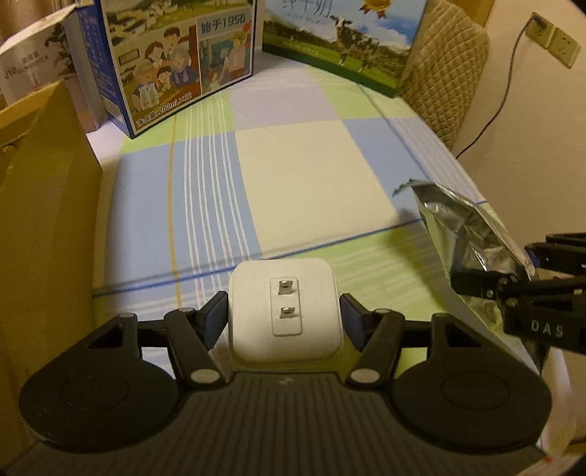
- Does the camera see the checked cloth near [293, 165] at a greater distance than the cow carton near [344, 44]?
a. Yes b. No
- b.
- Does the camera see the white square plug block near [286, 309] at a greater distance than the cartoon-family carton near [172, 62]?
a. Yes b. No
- b.
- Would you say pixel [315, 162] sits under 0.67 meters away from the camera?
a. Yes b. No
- a.
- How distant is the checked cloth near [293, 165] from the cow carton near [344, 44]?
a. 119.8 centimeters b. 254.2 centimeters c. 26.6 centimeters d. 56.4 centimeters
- c.
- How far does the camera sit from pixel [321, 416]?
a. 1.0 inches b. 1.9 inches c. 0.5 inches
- b.
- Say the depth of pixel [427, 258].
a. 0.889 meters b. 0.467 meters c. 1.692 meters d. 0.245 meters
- d.
